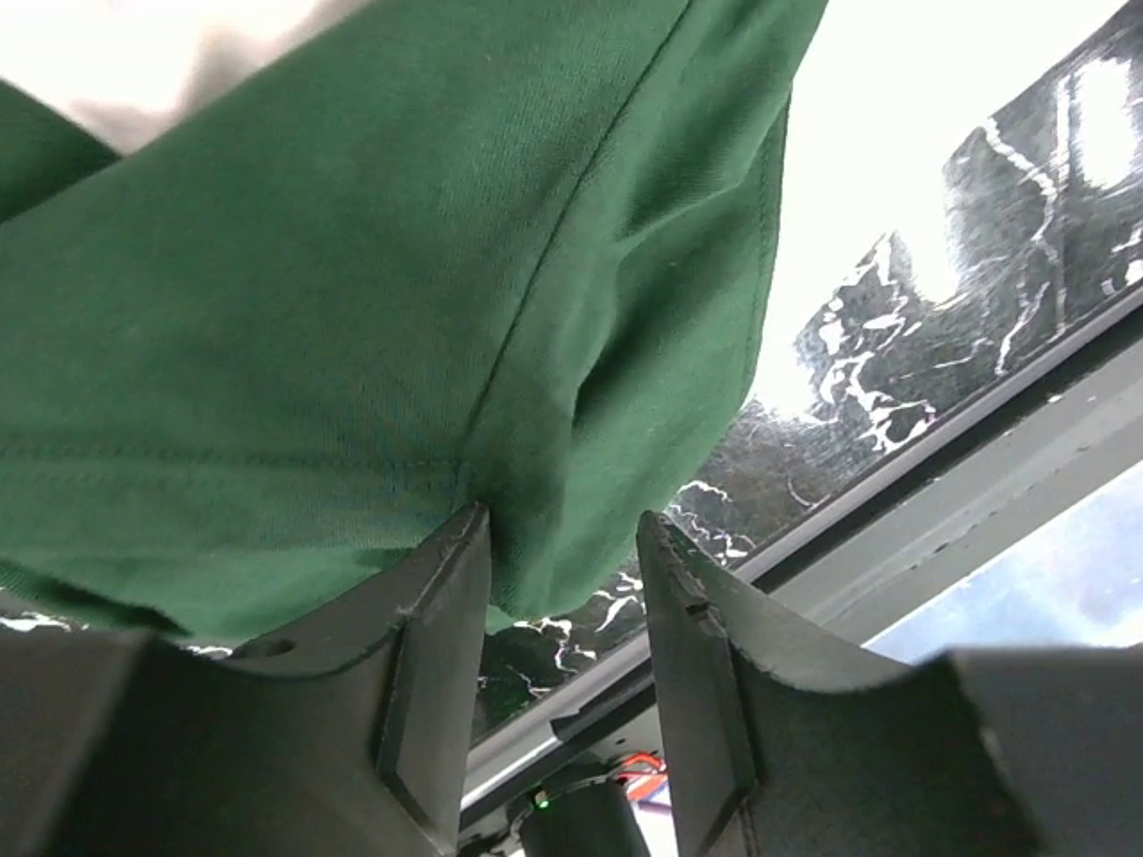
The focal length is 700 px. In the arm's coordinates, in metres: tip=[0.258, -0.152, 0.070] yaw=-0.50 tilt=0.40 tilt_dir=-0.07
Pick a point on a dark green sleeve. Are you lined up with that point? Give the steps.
Dark green sleeve: at (450, 263)
Going straight down, the gripper lands at: (533, 461)
Error right in the picture ≈ -0.010 m
Error up in the picture ≈ 0.042 m
Picture right, in the arm's axes = (cos(yaw), sin(yaw)) = (cos(-0.50), sin(-0.50)) = (0.878, -0.479)
Picture up, in the arm's axes = (-sin(yaw), cos(yaw)) = (0.479, 0.878)
Move = error right * picture right + error up * picture up = -0.010 * (0.878, -0.479) + 0.042 * (0.479, 0.878) = (0.011, 0.042) m
Target = tip + move = (0.258, -0.152) + (0.011, 0.042) = (0.269, -0.110) m
Length of the move = sqrt(0.011^2 + 0.042^2) = 0.043 m
Lined up (within 0.02 m)? 0.043 >= 0.02, so no
